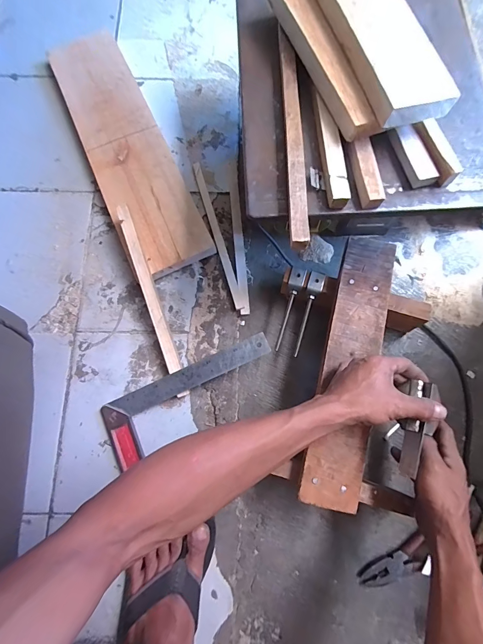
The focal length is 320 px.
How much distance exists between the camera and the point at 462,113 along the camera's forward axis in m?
0.429

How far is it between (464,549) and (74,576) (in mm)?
384

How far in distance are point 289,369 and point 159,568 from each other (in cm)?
36.5

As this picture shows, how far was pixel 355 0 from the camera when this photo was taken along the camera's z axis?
38.6 centimetres

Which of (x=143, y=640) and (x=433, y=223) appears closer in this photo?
(x=143, y=640)

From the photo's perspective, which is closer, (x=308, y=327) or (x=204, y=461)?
(x=204, y=461)

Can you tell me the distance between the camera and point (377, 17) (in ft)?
1.240

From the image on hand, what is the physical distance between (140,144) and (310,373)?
57.1cm

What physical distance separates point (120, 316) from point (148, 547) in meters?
0.409

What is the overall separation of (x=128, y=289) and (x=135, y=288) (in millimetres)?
17

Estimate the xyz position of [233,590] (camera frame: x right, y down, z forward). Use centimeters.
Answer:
(-1.3, 42.0, 50.1)

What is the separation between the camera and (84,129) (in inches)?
26.53

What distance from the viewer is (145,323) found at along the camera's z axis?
594 mm

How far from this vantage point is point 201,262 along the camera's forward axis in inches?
24.94

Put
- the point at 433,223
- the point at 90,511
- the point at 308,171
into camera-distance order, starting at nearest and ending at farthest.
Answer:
the point at 90,511, the point at 308,171, the point at 433,223

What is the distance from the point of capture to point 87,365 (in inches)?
22.56

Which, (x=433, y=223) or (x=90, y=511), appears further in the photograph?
(x=433, y=223)

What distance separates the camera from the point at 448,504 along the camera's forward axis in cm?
37.0

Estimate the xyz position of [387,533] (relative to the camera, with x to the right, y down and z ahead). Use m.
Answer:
(0.235, 0.342, 0.516)

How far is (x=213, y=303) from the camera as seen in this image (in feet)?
2.023

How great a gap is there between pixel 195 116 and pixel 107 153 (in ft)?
0.690

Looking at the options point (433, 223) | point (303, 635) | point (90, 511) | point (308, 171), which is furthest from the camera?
point (433, 223)

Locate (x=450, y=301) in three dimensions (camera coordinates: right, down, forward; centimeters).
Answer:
(39.7, -3.9, 60.7)
